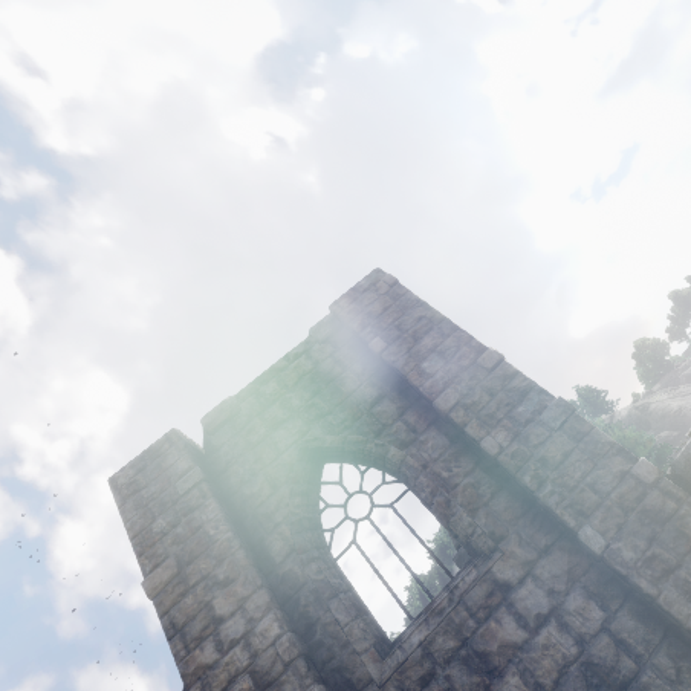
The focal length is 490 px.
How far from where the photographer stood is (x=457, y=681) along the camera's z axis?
19.3 feet

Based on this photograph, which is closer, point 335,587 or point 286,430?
point 335,587

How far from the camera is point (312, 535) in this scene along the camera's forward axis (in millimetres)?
7655

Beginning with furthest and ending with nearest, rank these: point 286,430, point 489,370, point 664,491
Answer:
point 286,430 → point 489,370 → point 664,491

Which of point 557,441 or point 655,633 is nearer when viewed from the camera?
point 655,633

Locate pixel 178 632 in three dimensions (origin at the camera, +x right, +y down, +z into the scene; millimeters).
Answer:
(-2100, 3679, 7013)

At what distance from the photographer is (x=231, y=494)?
828 cm

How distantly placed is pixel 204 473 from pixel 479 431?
444 centimetres

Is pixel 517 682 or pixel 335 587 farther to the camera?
pixel 335 587

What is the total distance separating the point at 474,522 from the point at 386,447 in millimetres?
1751

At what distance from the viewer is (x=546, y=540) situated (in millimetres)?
6317

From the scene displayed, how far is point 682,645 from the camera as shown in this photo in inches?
208

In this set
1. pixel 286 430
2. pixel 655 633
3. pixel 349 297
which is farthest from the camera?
pixel 349 297

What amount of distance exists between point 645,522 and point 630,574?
2.10ft

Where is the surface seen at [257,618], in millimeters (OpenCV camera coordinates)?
(-1057, 3436, 6731)

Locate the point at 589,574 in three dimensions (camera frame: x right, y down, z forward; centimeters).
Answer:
(301, 280, 596)

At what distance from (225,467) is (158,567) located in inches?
64.8

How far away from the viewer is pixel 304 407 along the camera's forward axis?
874 cm

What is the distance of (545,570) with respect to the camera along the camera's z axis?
6.14 metres

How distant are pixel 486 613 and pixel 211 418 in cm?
551

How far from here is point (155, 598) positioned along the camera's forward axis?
740cm

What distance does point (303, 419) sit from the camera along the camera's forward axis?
861 cm

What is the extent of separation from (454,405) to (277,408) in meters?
3.21
